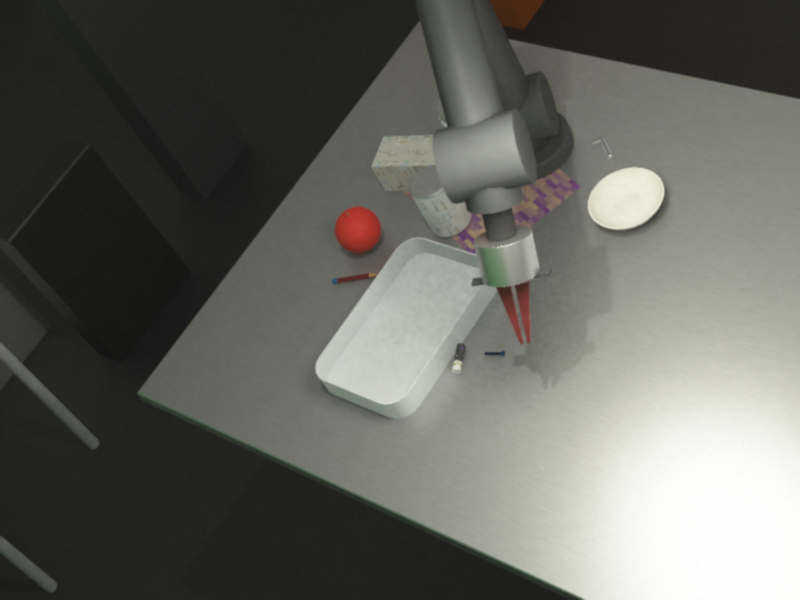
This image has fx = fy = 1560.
Input: From the camera, how far is the spot at [364, 403] in m?
Output: Measured from the camera, the spot at [364, 403] is 2.47 m away.
Input: So how far away from us is the can near [437, 204] in this picture in m?
Output: Seen from the camera, the can near [437, 204] lies at a depth of 2.57 m.
Input: For this image, determine the depth of the bowl near [626, 198]. In m, please.
Output: The camera sees the bowl near [626, 198] at a depth of 2.53 m.
Input: Estimate how far from the lens the battery near [458, 358] is. In m, please.
Output: The image puts the battery near [458, 358] at a depth of 2.45 m.
